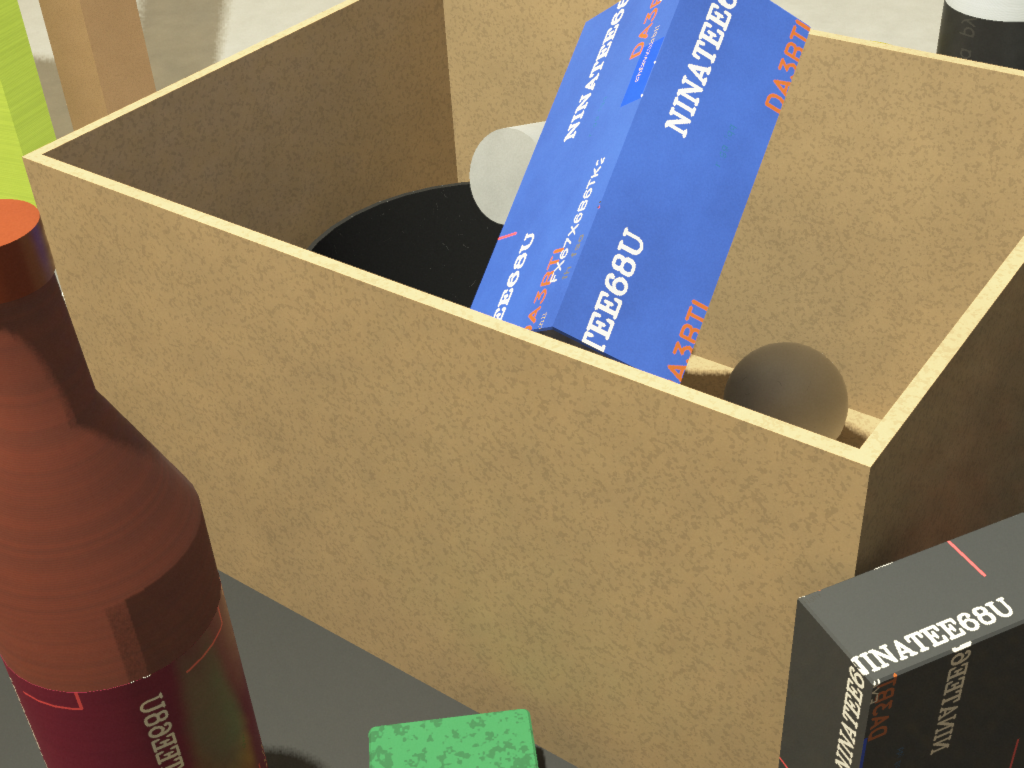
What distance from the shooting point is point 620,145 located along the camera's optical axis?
50.6 centimetres

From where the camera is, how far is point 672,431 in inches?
16.84

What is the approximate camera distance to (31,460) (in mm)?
390

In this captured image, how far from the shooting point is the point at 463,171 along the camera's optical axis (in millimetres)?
845

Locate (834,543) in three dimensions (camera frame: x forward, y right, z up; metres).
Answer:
(0.410, 0.101, -0.050)

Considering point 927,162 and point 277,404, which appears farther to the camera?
point 927,162

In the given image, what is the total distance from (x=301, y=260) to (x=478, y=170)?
7.32 inches

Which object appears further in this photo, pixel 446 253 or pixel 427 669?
pixel 446 253

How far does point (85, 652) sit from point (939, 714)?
26.5cm

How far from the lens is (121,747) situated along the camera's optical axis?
0.44m

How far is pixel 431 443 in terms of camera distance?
511 millimetres

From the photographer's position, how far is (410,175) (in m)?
0.81

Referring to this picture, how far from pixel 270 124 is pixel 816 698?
1.425 ft

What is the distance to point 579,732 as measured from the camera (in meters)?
0.56

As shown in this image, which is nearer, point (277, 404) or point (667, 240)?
point (667, 240)

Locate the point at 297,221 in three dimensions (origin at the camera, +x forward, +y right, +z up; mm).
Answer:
(738, -121, 92)

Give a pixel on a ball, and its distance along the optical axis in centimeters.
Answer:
(791, 387), 67.9 centimeters

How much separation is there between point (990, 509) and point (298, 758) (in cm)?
32.7
